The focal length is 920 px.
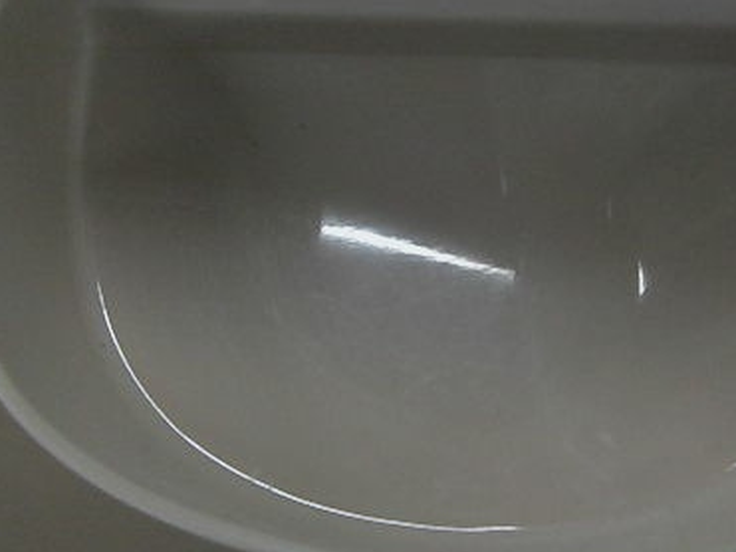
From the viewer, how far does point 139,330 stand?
0.22 meters

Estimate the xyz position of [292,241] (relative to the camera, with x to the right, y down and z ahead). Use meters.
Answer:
(-0.019, -0.009, 0.236)

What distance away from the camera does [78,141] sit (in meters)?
0.24

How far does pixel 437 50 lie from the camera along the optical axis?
23.4 cm

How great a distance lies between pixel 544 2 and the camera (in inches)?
8.97

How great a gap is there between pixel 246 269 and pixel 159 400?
0.129 ft

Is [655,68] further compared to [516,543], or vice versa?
[655,68]

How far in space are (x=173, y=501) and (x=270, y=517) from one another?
0.068 ft

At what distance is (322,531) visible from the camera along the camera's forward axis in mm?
177

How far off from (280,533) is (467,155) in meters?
0.11

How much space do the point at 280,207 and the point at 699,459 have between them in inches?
4.63

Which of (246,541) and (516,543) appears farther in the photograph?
(516,543)

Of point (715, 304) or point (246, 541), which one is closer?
point (246, 541)

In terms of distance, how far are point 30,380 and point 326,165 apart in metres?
0.09

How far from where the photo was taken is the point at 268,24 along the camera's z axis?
23.6 cm

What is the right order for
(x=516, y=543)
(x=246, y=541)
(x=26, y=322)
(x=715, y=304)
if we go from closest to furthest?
(x=246, y=541), (x=516, y=543), (x=26, y=322), (x=715, y=304)

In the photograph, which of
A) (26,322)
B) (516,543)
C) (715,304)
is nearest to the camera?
(516,543)

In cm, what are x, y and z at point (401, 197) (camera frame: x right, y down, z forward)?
(0.9, -2.0, 23.5)

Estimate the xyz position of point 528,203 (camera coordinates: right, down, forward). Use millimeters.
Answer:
(41, -19, 233)

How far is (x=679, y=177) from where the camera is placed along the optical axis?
0.23 m

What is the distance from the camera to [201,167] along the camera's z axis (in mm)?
240

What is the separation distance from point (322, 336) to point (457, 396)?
0.04m

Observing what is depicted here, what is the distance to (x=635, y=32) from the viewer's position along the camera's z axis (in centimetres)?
23.0
